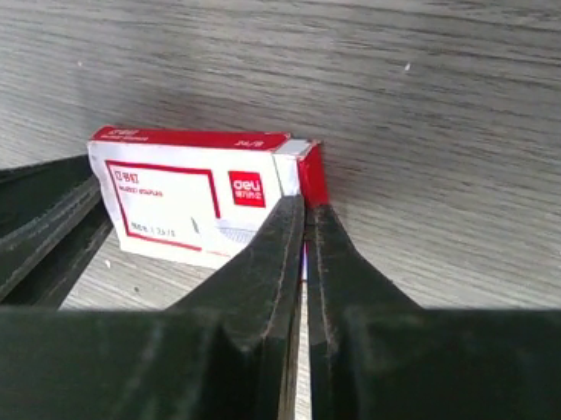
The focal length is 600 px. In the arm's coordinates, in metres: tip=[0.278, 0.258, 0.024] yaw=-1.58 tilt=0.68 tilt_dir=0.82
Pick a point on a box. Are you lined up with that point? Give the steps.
Box: at (205, 190)
Going straight down, the gripper lands at: (321, 199)
Error right in the image ≈ -0.028 m
Error up in the image ≈ 0.001 m
Image right, in the arm's axes = (cos(yaw), sin(yaw)) = (cos(-1.58), sin(-1.58)) = (-0.009, -1.000)
Image up, in the arm's axes = (-sin(yaw), cos(yaw)) = (1.000, -0.009)
Move = error right × image right + error up × image up = -0.028 × (-0.009, -1.000) + 0.001 × (1.000, -0.009) = (0.001, 0.028) m
Goal = tip + move = (0.278, 0.258) + (0.001, 0.028) = (0.279, 0.286) m
Distance to move = √(0.001² + 0.028²) = 0.028 m
Lined up (within 0.02 m)? 0.028 ≥ 0.02, so no
